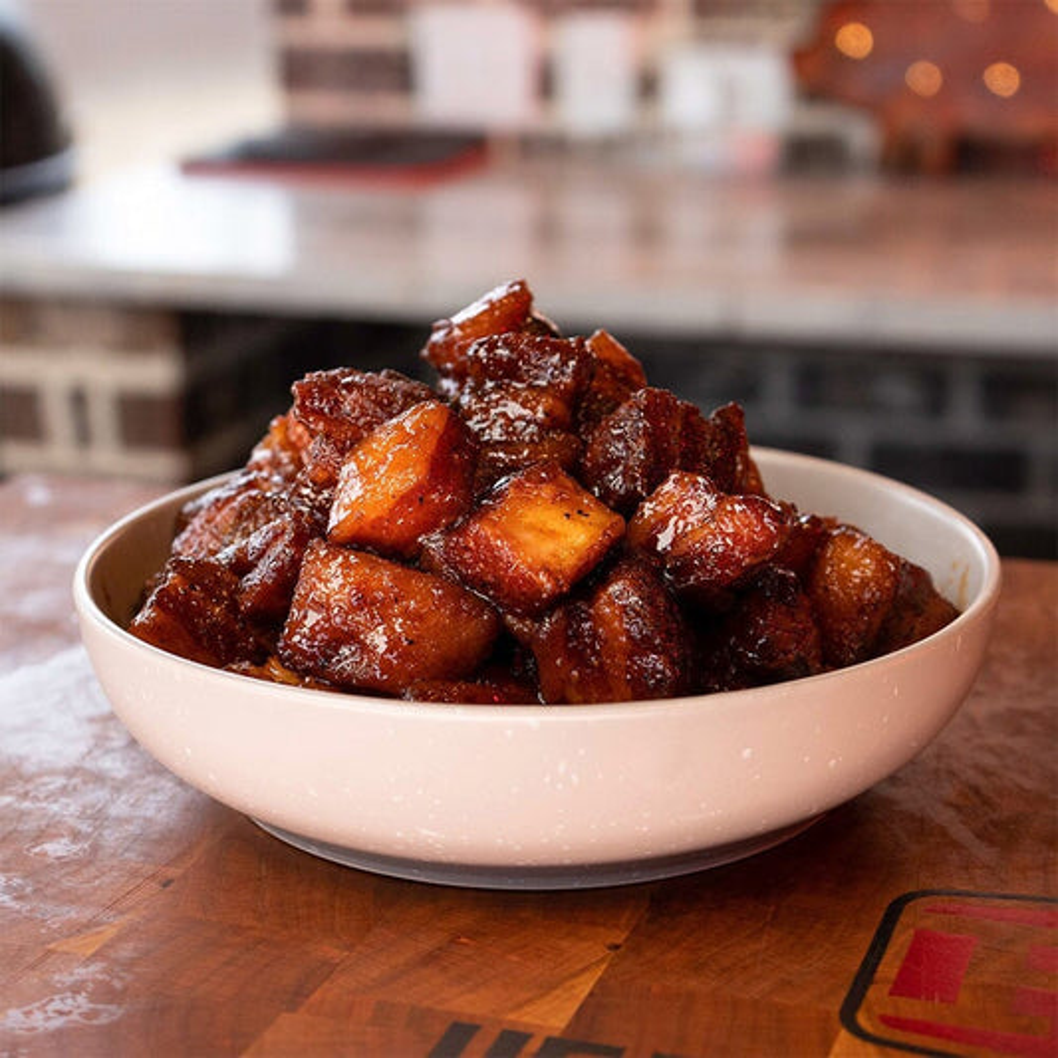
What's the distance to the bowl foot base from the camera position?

60 cm

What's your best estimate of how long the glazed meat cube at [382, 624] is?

5 cm

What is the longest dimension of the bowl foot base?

13 cm

